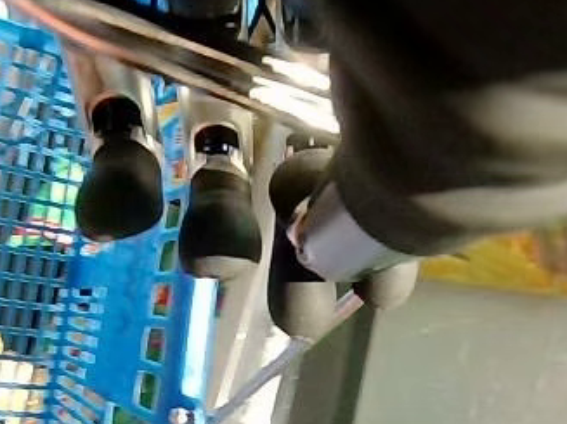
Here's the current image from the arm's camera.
Question: Depth of the surface at <366, 289> from the viewer? Use a full sentence.
Answer: The distance between the lens and the surface at <366, 289> is 0.133 m.

Question: Depth of the surface at <410, 175> from the viewer? Use a full sentence.
Answer: The distance between the lens and the surface at <410, 175> is 0.074 m.

Question: Depth of the surface at <241, 135> from the viewer? Use a full sentence.
Answer: The distance between the lens and the surface at <241, 135> is 0.142 m.

Question: Depth of the surface at <413, 144> from the viewer? Use a full sentence.
Answer: The distance between the lens and the surface at <413, 144> is 0.070 m.

